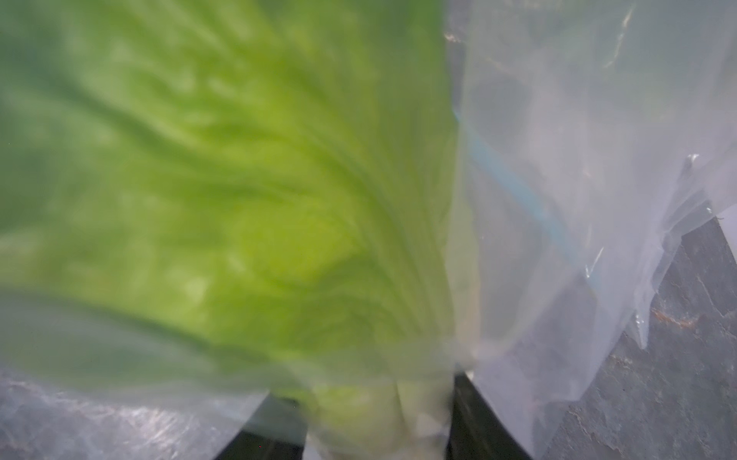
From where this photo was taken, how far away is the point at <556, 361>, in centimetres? 19.1 centimetres.
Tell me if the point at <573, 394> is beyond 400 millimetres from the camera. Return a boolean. False
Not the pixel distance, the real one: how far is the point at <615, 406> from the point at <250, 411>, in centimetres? 27.3 centimetres.
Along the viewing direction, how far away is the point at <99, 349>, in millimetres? 106 millimetres.
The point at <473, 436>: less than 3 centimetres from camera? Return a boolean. False
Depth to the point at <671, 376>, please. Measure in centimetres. 23.3 centimetres.
